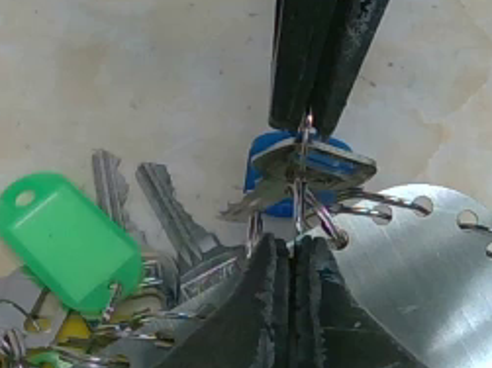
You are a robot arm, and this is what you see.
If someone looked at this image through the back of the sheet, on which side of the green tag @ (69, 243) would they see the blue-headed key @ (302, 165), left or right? left
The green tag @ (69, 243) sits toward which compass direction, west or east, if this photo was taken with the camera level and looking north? west
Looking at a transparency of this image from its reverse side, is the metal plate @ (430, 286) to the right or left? left
